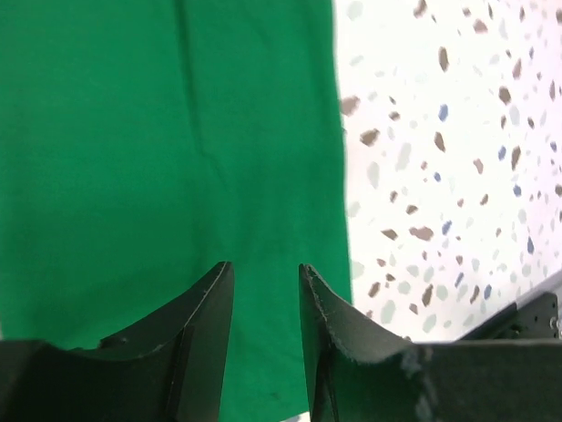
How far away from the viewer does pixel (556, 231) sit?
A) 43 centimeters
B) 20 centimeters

A)

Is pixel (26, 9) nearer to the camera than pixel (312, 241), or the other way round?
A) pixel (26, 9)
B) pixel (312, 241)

A)

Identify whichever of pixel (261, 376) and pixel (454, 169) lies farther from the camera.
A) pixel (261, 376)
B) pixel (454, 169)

B)

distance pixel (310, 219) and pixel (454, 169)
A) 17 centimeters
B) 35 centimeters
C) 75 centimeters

A)

